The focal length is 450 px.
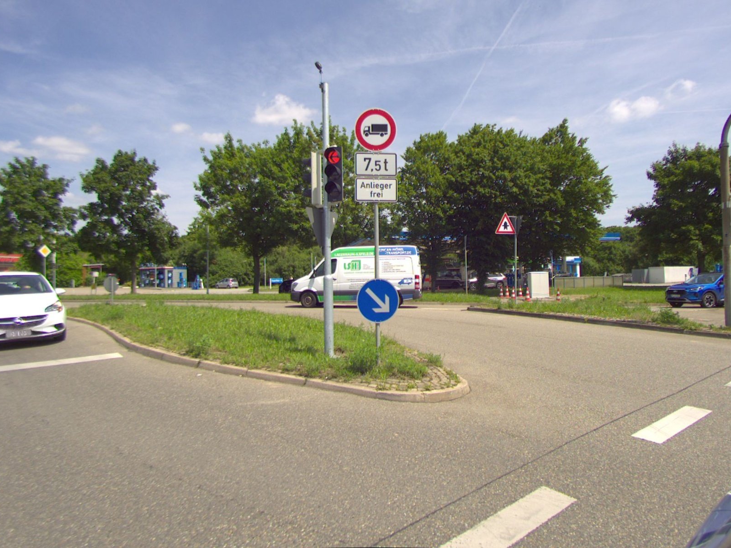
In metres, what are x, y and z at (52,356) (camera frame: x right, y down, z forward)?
(-5.31, 1.35, 7.86)

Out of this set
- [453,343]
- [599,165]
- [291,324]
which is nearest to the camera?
[453,343]

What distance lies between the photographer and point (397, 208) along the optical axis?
3052 cm

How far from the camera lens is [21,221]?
123ft

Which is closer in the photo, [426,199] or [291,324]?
[291,324]

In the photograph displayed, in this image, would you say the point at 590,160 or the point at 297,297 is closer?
the point at 297,297

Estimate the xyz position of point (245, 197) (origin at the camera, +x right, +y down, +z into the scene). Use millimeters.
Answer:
(-8522, -5253, 32428)

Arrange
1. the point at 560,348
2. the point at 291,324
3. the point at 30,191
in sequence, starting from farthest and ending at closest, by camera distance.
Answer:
the point at 30,191 > the point at 291,324 > the point at 560,348

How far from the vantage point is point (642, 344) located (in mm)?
8790

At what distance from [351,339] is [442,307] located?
1025 cm

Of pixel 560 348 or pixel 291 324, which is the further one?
pixel 291 324

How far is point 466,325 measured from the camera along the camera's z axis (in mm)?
12140

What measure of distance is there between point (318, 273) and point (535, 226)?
1936cm

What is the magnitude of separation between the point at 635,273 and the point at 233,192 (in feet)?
207

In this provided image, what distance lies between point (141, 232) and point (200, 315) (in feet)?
97.4

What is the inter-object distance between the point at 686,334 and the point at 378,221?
20813 mm

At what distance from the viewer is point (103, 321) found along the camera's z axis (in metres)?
12.0

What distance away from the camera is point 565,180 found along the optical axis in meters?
30.9

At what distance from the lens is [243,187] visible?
36511mm

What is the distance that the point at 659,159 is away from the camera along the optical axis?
130ft

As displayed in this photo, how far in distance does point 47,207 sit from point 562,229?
135ft

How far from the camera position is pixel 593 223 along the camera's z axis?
30275 mm

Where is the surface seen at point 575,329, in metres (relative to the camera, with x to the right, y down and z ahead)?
(5.25, 1.32, 11.17)
